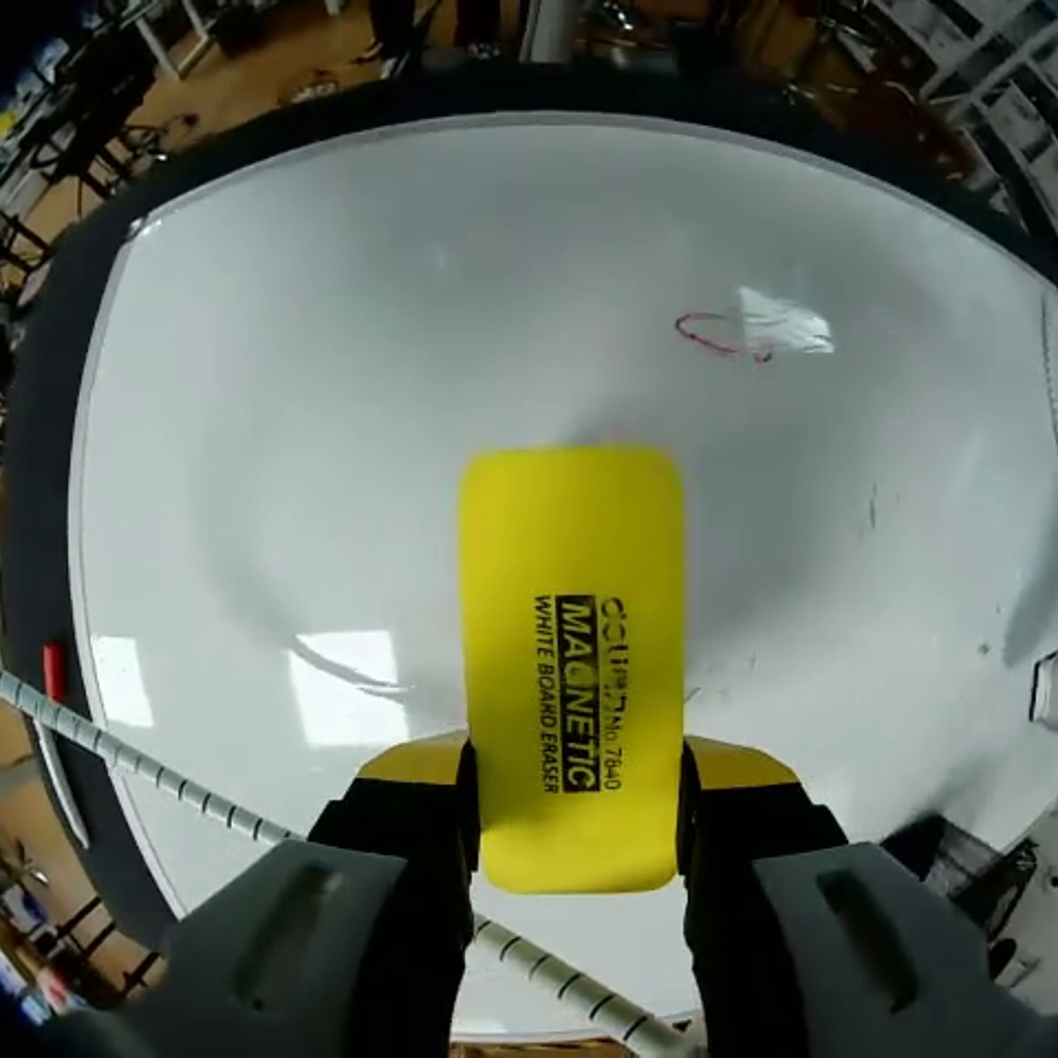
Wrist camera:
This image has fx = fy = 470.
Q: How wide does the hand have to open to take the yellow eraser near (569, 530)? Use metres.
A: 0.043 m
